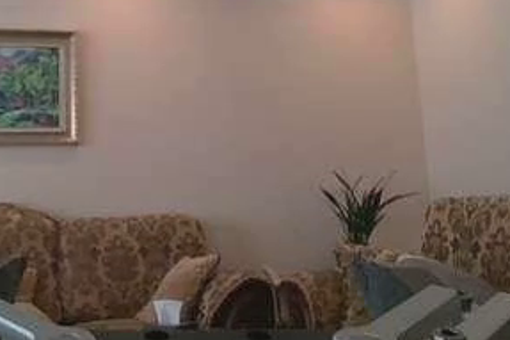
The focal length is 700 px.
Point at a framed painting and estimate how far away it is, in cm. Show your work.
Position in the image: (2, 84)
Edges: (4, 31), (4, 145)
Size in pixels = 145 - 31 = 114 px
True size ≈ 63.6 cm
Distance from the camera = focal length · true size / size in pixels = 700 · 63.6 / 114 = 390.5 cm
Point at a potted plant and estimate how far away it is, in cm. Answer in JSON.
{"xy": [361, 214], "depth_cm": 386.3}
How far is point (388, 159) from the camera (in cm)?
432.5
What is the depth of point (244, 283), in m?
2.95
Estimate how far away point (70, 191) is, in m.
3.83
